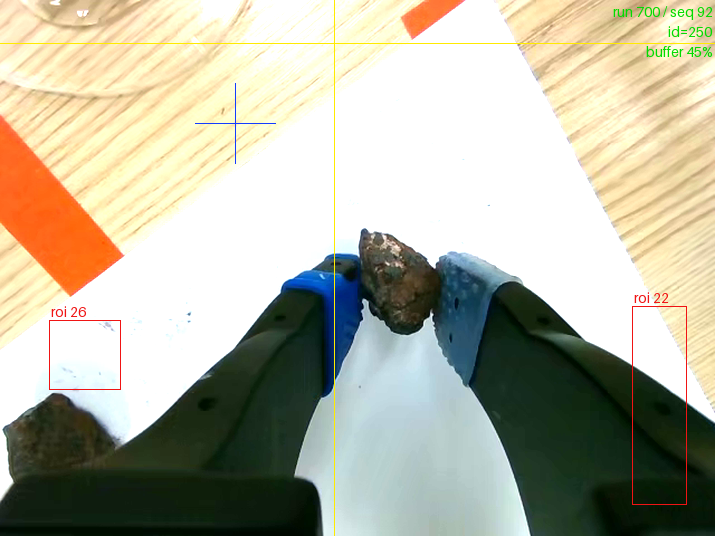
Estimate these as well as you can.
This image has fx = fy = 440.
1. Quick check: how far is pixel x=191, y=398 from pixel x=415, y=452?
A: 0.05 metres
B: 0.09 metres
B
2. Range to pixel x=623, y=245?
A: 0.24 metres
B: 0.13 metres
B
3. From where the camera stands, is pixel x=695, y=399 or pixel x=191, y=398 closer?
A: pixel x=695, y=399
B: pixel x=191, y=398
B
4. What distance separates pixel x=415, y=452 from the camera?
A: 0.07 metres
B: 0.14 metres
B
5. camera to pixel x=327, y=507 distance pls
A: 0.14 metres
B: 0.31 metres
A
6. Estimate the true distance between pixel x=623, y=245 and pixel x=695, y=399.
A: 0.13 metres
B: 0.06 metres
B
